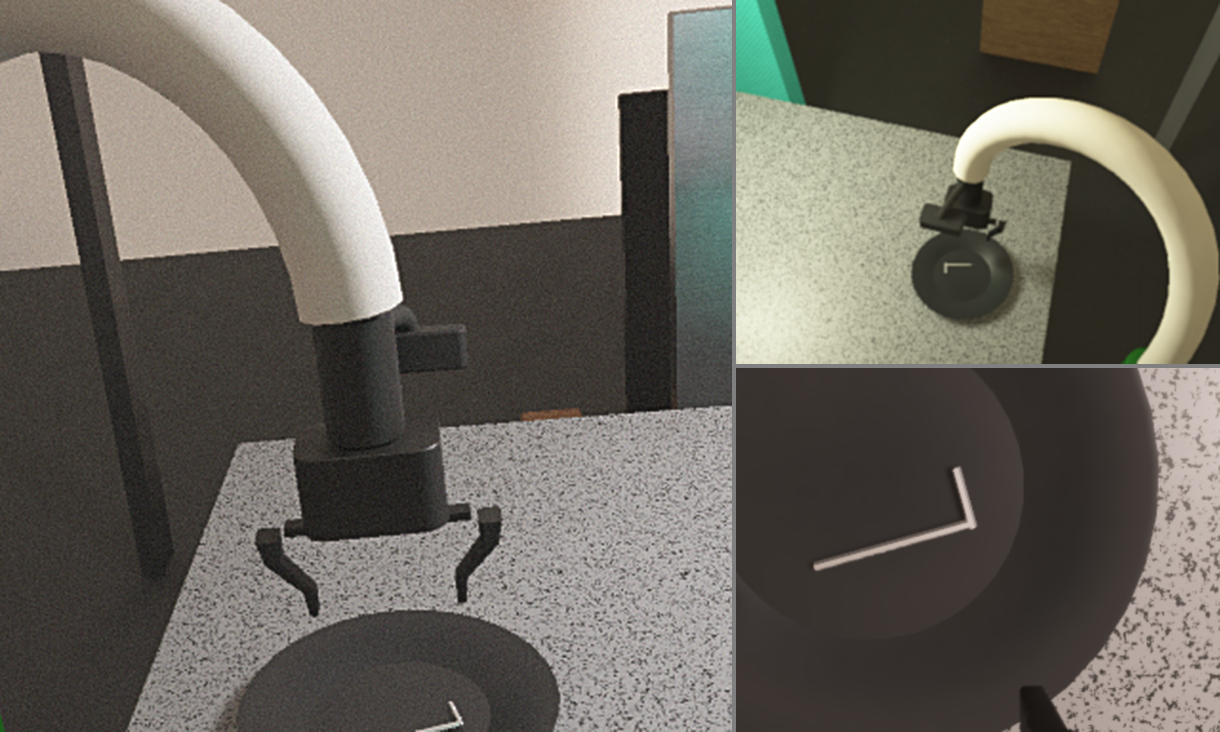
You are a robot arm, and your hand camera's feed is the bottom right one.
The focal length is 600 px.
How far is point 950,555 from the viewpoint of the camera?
222 millimetres

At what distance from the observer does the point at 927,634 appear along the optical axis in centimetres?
22.9

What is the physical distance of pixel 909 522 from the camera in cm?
21.8

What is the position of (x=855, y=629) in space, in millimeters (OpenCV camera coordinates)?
(-46, 30, 228)

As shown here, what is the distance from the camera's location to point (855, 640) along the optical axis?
22.9 cm

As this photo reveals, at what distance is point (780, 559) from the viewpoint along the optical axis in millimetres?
218

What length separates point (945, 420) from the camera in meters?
0.21

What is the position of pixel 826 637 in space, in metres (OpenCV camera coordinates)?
(-0.057, 0.033, 0.227)

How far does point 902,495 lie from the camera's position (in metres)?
0.21

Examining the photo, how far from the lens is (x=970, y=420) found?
209mm

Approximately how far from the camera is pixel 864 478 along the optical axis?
21.2 cm
